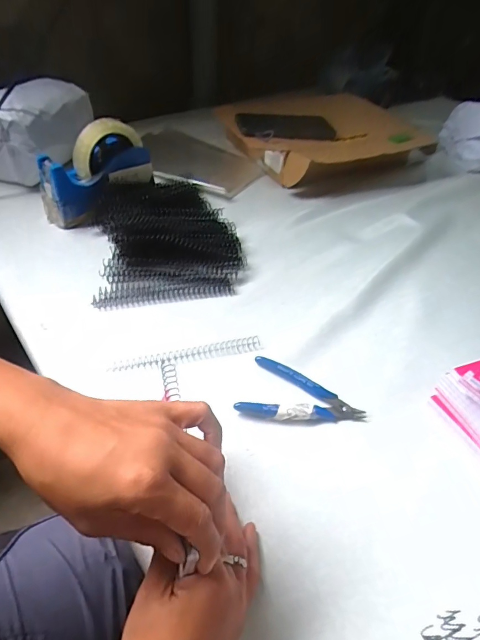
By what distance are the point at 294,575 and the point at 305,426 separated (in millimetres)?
127

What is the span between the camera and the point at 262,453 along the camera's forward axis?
14.85 inches

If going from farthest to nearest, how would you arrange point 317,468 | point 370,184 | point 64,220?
point 370,184, point 64,220, point 317,468

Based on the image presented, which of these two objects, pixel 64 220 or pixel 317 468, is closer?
pixel 317 468

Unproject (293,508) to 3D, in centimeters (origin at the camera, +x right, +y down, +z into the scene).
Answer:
(4.4, 15.6, 34.5)

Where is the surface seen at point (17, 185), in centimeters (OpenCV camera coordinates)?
(-35.1, -21.2, 66.2)

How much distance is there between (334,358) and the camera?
0.462m

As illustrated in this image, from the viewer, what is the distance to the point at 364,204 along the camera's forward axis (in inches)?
27.02

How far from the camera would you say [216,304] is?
20.04 inches

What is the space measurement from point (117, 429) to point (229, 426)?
174mm

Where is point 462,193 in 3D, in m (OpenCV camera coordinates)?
(0.395, -0.225, 0.742)

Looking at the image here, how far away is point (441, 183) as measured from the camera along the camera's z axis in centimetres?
77.0

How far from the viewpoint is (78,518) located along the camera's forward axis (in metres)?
0.223

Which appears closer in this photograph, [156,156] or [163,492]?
[163,492]

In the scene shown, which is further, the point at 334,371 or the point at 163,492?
the point at 334,371

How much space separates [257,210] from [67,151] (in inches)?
12.69

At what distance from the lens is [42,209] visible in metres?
0.621

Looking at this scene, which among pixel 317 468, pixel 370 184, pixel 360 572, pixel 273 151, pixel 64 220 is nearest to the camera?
pixel 360 572

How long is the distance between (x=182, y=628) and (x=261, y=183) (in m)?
0.652

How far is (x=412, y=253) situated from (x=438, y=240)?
2.71 inches

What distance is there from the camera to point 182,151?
0.824m

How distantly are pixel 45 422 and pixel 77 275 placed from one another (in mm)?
328

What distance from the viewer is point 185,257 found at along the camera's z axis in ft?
1.764
